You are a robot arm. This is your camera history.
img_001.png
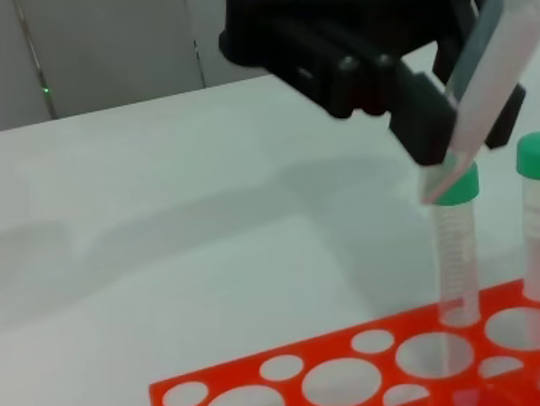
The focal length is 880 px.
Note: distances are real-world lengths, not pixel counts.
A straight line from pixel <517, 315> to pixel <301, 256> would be 18.8 cm long.
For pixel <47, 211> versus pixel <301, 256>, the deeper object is pixel <47, 211>.
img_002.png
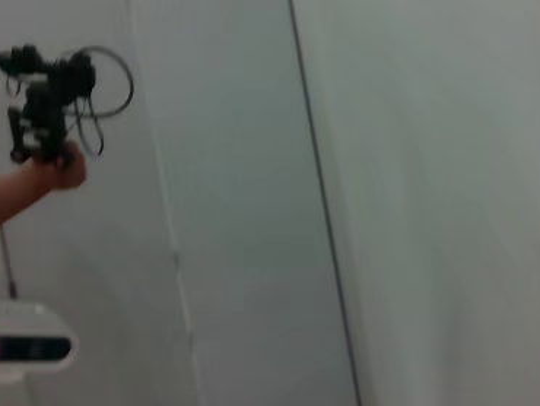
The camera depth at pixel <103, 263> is 184.9 cm.
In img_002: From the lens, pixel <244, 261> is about 188.3 cm away.
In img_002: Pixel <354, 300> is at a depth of 183.4 cm.
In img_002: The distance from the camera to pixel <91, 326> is 186.6 cm.
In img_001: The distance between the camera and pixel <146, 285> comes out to 52.2 cm.
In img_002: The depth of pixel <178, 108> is 181.0 cm.
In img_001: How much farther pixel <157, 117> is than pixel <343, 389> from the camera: 34.4 cm.
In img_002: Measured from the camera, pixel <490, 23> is 104.9 cm away.
